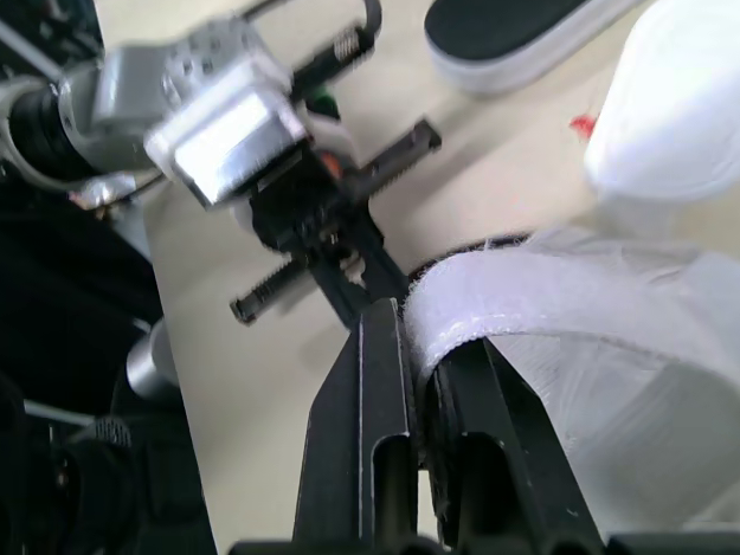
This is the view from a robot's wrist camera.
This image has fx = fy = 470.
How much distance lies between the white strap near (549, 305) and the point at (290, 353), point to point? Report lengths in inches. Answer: 7.9 inches.
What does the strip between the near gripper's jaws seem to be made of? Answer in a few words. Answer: Fuzzy white fabric, like hook-and-loop tape
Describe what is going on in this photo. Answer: A black gripper in the foreground is pinching a fuzzy white strap over a pale tabletop. A second robot arm with its own black gripper reaches in from the upper left. A dark item with a white edge and a smooth white object sit near the top right, with translucent white material below them.
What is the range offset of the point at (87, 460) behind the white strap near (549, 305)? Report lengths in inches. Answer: 9.1 inches.
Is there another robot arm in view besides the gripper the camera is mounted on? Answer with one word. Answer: Yes
